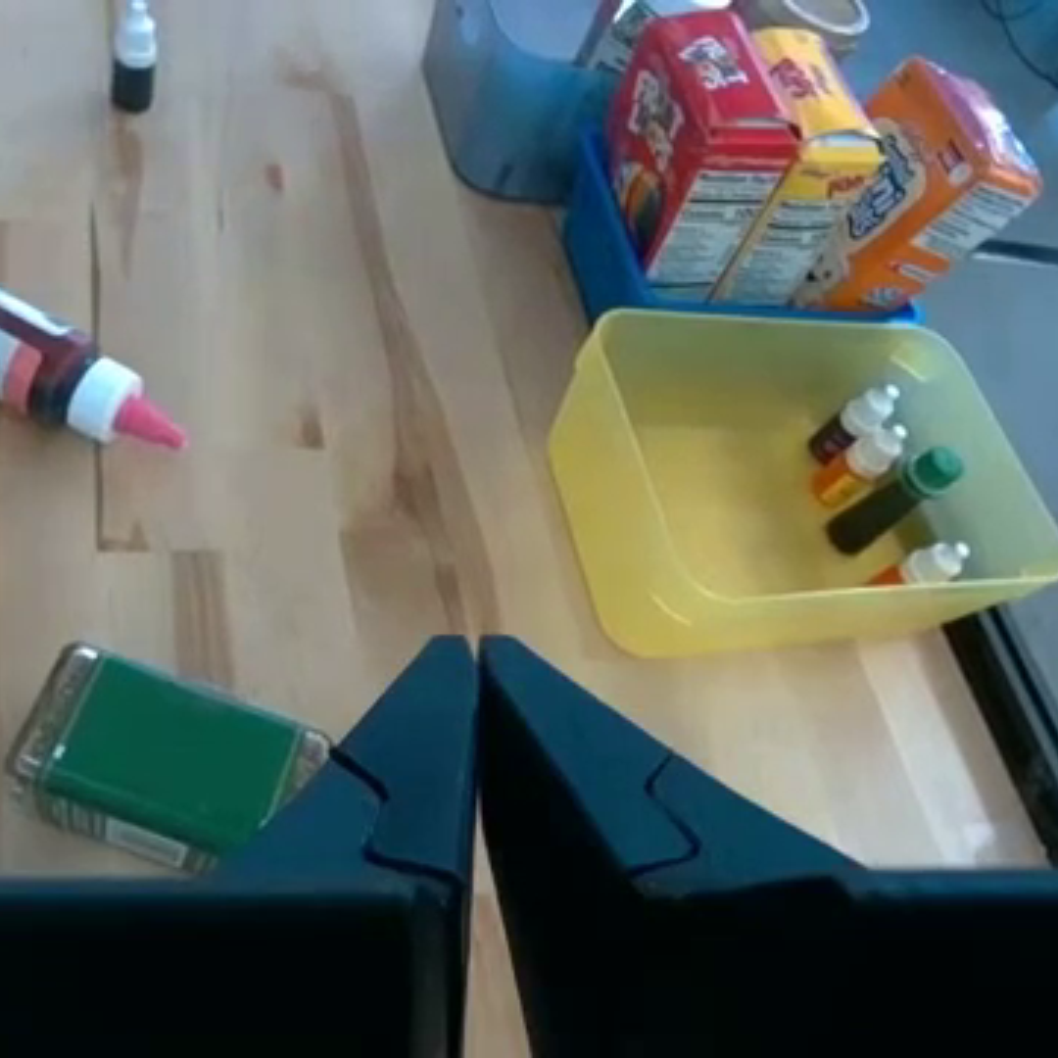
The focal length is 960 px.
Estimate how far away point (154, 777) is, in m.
0.258
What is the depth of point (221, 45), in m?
0.488
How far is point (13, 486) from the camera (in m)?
0.335
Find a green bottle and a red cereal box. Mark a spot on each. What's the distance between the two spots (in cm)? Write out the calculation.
Green bottle: at (862, 524), depth ≈ 41.7 cm
Red cereal box: at (706, 136), depth ≈ 35.2 cm
Gap in the image plane ≈ 16.8 cm
Depth gap = 41.7 − 35.2 = 6.5 cm
Distance = √(gap in the image plane² + depth gap²) = √(16.8² + 6.5²) = 18.0 cm
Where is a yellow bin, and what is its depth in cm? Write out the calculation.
Position in the image: (706, 392)
Edges: (563, 492), (1010, 447)
Apparent span = √((1010 − 563)² + (492 − 447)²) = 449 px
True span ≈ 18.9 cm
Distance from the camera = focal length × true span / apparent span = 960 × 18.9 / 449 = 40.4 cm
